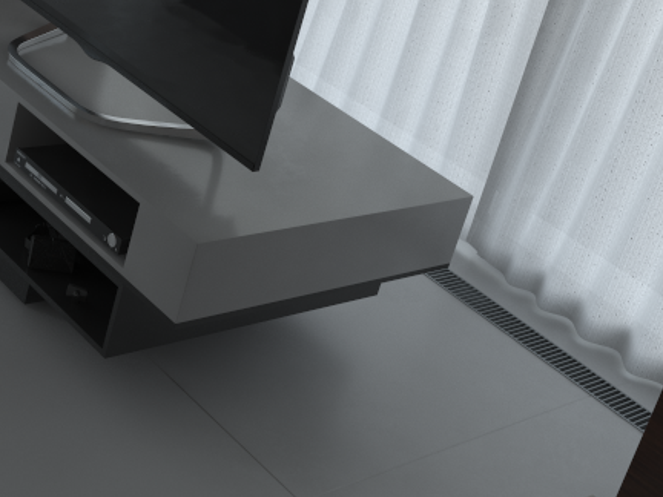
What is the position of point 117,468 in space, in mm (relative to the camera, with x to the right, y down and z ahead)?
(-439, 446, 2827)

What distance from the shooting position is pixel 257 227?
2811mm

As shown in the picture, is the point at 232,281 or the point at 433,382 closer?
the point at 232,281

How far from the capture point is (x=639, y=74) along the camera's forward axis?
3.72 meters

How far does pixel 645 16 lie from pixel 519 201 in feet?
2.20

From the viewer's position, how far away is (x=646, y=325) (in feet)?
12.3

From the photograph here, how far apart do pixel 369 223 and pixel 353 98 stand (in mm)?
1452

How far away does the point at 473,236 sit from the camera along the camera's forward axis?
4.16m

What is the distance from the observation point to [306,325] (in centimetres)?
355

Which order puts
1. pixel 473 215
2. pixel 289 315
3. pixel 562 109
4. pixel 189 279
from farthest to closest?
pixel 473 215 → pixel 562 109 → pixel 289 315 → pixel 189 279

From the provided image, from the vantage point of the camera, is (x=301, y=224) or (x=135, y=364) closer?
(x=301, y=224)

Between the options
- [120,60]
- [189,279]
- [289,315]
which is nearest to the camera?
[189,279]

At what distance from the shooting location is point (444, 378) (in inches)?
139

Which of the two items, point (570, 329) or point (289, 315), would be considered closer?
point (289, 315)

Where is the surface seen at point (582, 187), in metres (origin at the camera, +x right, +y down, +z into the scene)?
(0.71, -0.18, 3.90)

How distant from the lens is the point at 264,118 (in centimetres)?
280

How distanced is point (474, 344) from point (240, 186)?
40.8 inches

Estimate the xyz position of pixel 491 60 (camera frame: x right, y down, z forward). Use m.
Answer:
(0.48, -0.56, 4.04)

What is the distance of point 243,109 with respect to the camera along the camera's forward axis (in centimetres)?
284

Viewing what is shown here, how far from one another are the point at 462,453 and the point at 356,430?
10.1 inches

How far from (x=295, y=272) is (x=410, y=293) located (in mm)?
979

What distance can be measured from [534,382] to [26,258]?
136 cm

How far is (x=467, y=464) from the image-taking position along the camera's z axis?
127 inches
